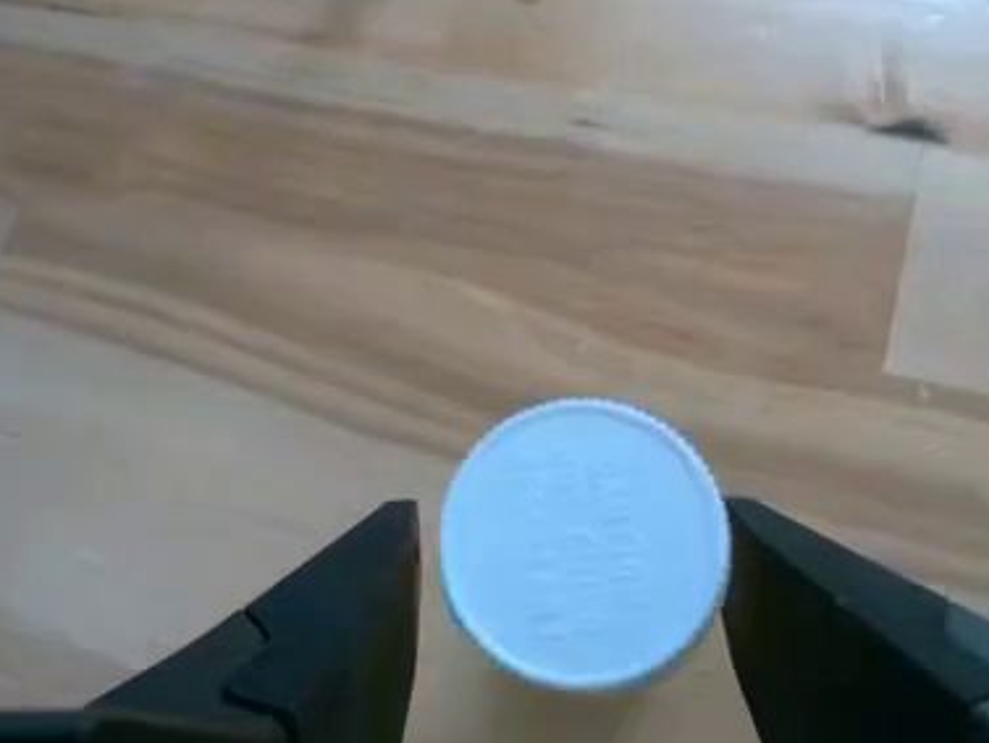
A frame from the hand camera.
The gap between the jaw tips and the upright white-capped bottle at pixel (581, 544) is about 3 centimeters.
